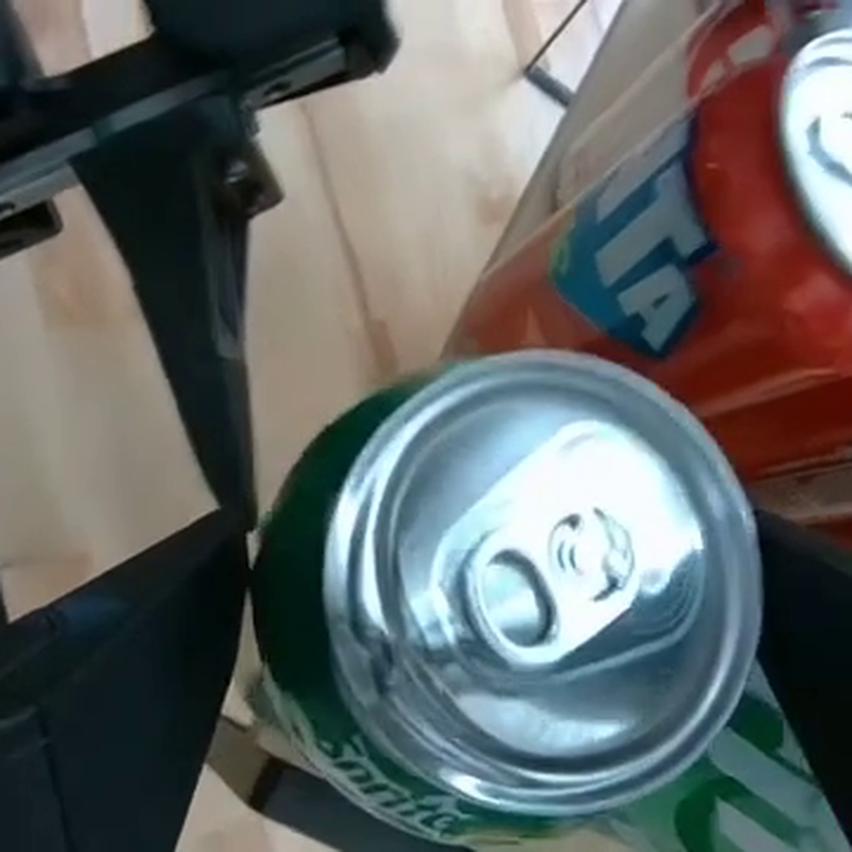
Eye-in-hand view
TCP lateral offset to the green can @ column 500, row 607: 0.4 centimeters to the left
TCP lateral offset to the red cans @ column 846, row 285: 5.9 centimeters to the right
